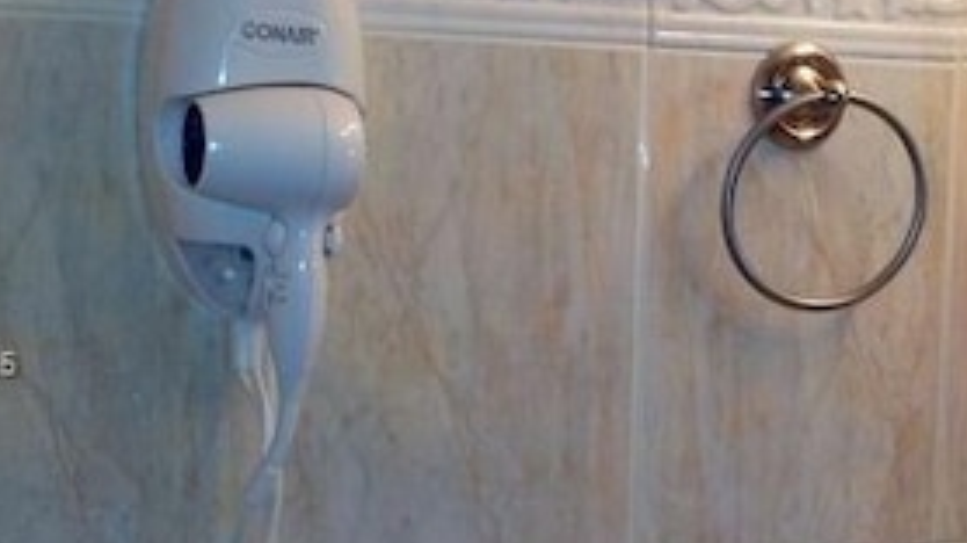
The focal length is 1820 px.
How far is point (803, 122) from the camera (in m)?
1.387
